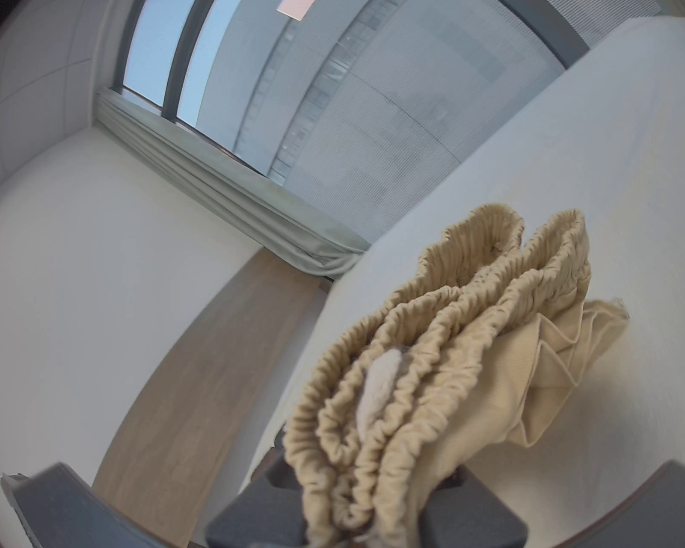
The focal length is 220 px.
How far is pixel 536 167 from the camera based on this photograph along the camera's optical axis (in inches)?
11.57

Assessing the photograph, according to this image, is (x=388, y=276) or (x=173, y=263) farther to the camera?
(x=173, y=263)

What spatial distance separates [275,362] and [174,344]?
431 mm

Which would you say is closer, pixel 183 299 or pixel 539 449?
pixel 539 449

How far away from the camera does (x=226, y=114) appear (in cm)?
100.7

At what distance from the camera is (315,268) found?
3.839 ft

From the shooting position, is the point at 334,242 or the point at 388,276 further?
the point at 334,242

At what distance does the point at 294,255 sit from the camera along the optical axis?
116.0 centimetres

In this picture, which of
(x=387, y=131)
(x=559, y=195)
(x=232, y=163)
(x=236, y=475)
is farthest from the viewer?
(x=232, y=163)

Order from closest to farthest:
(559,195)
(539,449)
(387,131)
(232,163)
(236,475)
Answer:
(539,449) → (559,195) → (236,475) → (387,131) → (232,163)

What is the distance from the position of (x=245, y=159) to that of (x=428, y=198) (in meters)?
1.016

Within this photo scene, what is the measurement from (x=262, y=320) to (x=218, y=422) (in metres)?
0.469

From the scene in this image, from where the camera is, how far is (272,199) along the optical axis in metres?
1.059

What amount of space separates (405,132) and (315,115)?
416 millimetres

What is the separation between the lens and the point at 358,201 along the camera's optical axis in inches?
43.33

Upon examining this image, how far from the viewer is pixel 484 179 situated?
0.457 m

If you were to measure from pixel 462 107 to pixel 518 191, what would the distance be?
2.246 feet

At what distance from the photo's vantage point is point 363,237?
3.931 feet

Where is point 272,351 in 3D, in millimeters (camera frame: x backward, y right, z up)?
(-925, -312, -334)

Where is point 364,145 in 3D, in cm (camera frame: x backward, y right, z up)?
(-93.3, 9.2, 58.7)

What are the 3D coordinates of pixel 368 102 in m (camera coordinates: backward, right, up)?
(-0.817, 0.096, 0.735)

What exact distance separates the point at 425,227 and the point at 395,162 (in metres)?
0.495

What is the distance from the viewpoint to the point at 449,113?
737 mm
